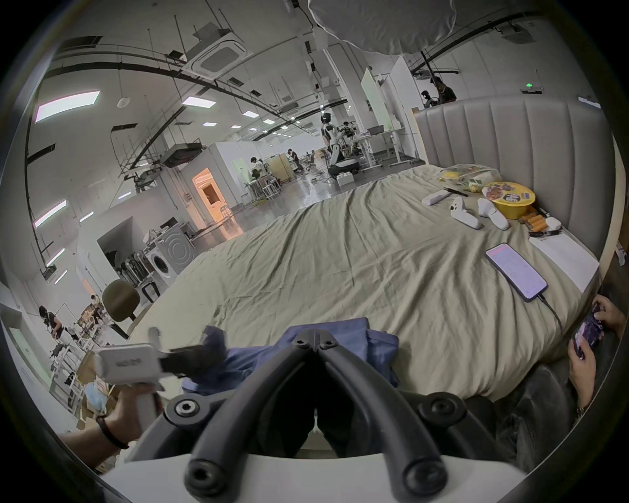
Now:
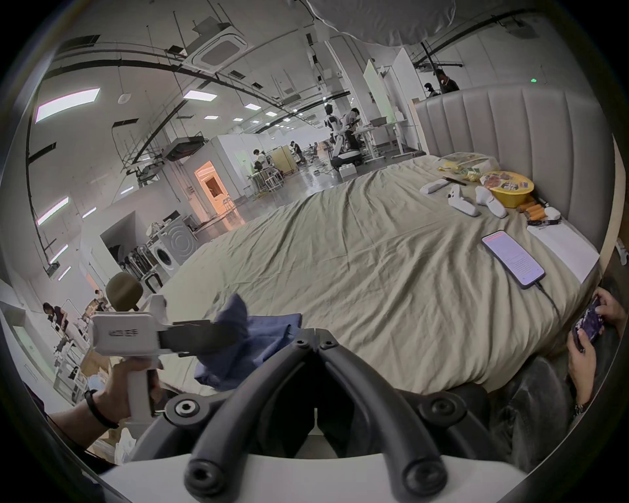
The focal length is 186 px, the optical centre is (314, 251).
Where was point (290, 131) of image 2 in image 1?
[287, 139]
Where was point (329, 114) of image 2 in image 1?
[327, 122]
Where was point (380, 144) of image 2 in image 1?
[377, 152]
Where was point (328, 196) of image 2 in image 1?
[328, 207]
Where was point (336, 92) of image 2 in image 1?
[334, 100]
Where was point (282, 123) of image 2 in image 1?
[280, 131]
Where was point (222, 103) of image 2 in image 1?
[221, 110]
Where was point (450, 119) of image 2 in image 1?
[451, 129]
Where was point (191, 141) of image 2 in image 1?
[189, 148]
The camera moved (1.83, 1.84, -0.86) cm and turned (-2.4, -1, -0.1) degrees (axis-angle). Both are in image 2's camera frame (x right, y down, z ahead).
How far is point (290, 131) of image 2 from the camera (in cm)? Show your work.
In image 1: (287, 139)
Lens distortion: too large to triangulate
Estimated depth ≈ 621.2 cm
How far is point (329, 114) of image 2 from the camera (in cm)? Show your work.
In image 1: (327, 122)
Lens distortion: too large to triangulate
Estimated depth ≈ 329.4 cm
